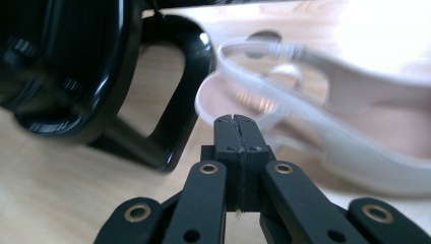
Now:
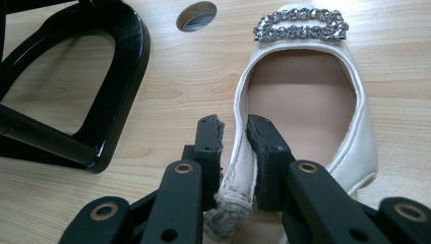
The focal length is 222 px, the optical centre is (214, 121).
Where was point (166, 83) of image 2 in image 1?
hidden
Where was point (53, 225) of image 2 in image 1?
hidden
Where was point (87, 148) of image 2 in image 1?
[162, 153]
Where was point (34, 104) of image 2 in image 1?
hidden
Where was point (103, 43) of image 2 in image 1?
[171, 55]
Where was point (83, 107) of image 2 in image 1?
[152, 112]
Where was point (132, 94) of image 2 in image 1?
hidden
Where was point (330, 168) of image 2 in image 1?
hidden
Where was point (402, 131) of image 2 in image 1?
out of view
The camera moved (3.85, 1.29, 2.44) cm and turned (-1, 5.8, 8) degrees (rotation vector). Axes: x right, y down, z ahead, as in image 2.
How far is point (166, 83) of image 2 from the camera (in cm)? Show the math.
Match in image 1: hidden, so can't triangulate
Depth by eye ~ 21.9 cm
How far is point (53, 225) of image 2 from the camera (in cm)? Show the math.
Match in image 1: hidden, so can't triangulate
Depth by eye ~ 18.5 cm
